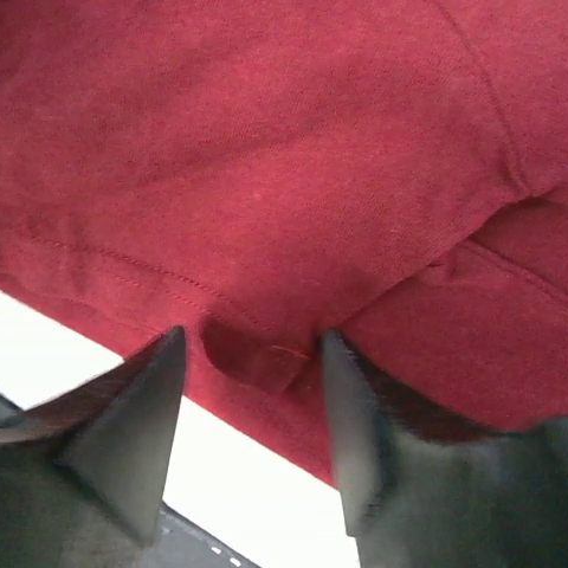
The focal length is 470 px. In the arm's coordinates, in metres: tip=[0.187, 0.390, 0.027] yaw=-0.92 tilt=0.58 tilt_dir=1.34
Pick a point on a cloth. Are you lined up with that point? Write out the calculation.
Cloth: pixel (406, 174)
Spot straight below the gripper: (254, 338)
Gap right in the picture ≈ 0.042 m
Gap up in the picture ≈ 0.056 m
Picture right, in the arm's axes = (cos(yaw), sin(yaw)) = (cos(-0.92), sin(-0.92)) = (0.606, -0.796)
Picture up, in the arm's axes = (-sin(yaw), cos(yaw)) = (0.796, 0.606)
Move = gap right * picture right + gap up * picture up = 0.042 * (0.606, -0.796) + 0.056 * (0.796, 0.606) = (0.070, 0.001) m
Target = tip + move = (0.187, 0.390) + (0.070, 0.001) = (0.257, 0.391) m
Length of the move = sqrt(0.070^2 + 0.001^2) = 0.070 m
Lined up (within 0.02 m)? 0.070 >= 0.02, so no
